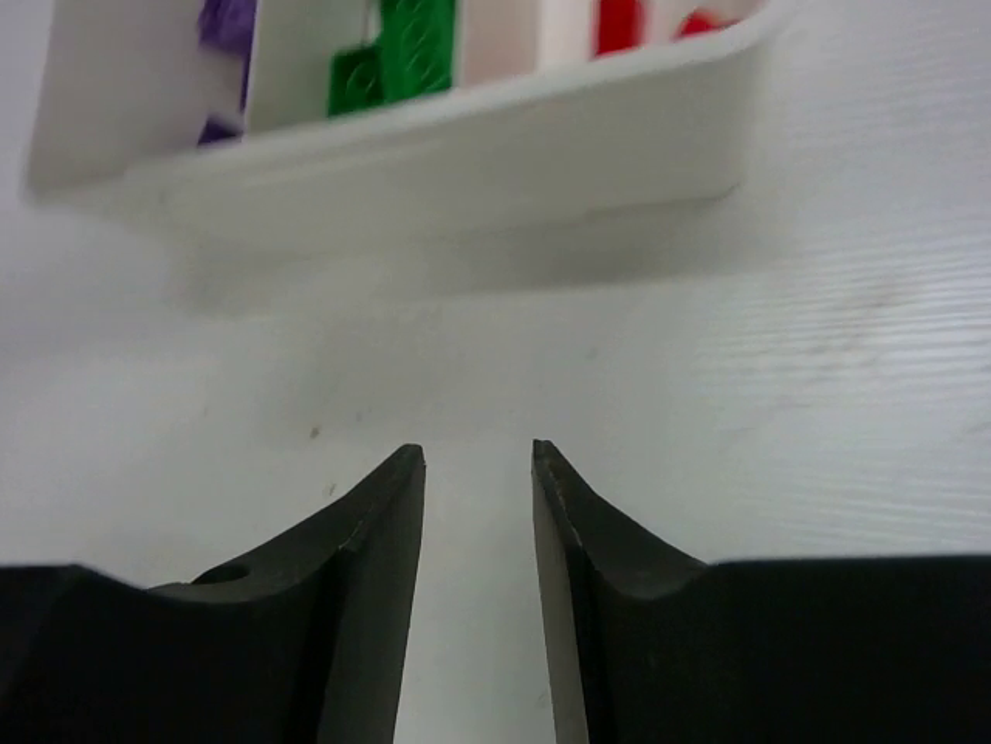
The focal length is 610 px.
In order to align with the purple lego located at (225, 22), should the arm translate left or right? Answer in JSON. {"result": "left"}
Question for the scene: gripper goes 400 mm ahead in its facing direction — is the purple lego located at (225, 22) still beyond it? Answer in JSON. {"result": false}
